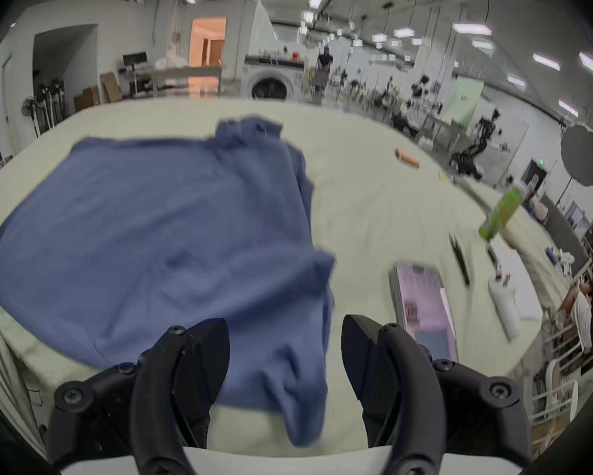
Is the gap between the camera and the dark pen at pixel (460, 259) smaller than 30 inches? yes
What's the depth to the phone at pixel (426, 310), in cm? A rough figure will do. Roughly 20 centimetres.
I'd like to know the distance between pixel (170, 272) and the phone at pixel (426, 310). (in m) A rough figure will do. Roughly 0.29 metres in a straight line.
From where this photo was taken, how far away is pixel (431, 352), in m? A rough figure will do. Its depth is about 0.17 metres.
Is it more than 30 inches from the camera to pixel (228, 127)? no
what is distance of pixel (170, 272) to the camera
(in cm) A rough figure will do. Around 19 centimetres.
